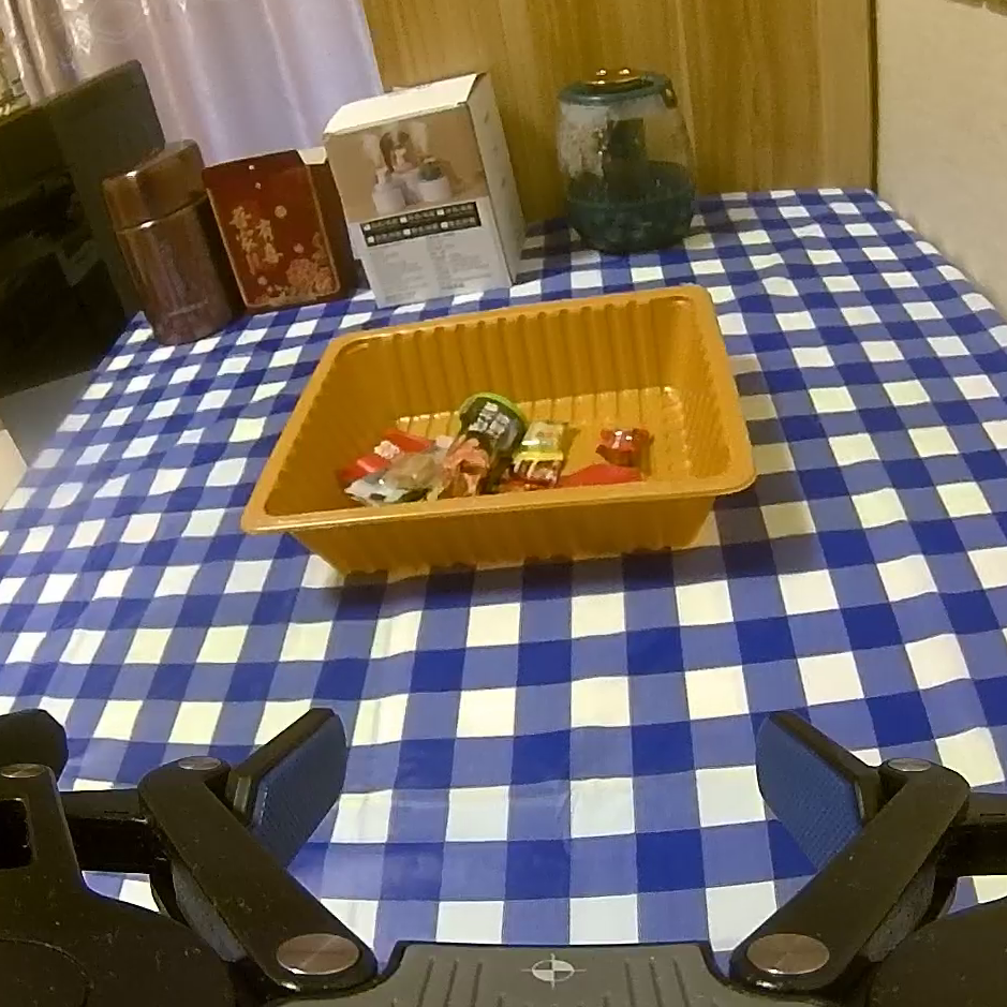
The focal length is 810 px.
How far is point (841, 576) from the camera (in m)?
0.40
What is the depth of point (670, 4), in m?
0.65
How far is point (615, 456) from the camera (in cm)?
48.5
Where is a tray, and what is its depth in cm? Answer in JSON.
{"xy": [634, 357], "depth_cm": 53.9}
